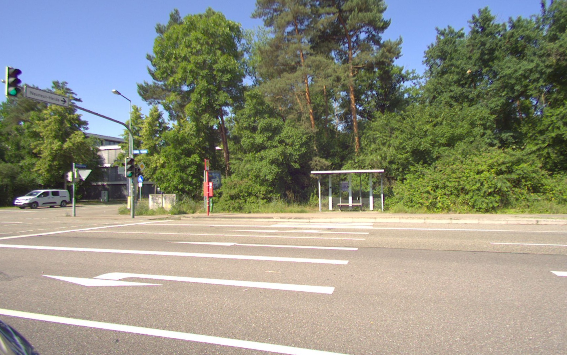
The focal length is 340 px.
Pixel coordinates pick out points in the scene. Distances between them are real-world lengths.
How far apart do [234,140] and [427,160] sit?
2276cm

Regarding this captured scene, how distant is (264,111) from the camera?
23.2 m

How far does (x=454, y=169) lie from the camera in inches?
739

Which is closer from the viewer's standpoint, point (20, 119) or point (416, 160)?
point (416, 160)

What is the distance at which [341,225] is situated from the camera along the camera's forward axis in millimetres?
13491

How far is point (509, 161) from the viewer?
56.1 feet

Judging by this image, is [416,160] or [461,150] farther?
[416,160]

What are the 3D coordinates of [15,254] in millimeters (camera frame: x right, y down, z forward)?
(-5929, 1647, 7550)

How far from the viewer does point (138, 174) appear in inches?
784

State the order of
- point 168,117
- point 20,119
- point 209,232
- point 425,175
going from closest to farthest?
point 209,232, point 425,175, point 168,117, point 20,119

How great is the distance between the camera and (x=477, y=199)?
1717 cm

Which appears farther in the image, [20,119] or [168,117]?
[20,119]

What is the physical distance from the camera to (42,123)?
39.0 m

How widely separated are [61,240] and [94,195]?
6737 centimetres

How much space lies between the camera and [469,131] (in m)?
20.3

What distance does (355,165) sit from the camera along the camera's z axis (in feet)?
85.0

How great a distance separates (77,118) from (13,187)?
10719 millimetres

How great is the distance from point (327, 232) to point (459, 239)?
3.92 metres

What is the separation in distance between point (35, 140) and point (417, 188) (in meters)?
43.8

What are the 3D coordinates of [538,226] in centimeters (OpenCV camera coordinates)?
(919, 170, 1209)

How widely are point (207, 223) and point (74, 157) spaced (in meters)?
32.4

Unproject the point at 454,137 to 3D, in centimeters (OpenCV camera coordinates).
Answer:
(1087, -244, 2141)

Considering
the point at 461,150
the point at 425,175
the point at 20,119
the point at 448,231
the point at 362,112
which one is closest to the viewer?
the point at 448,231
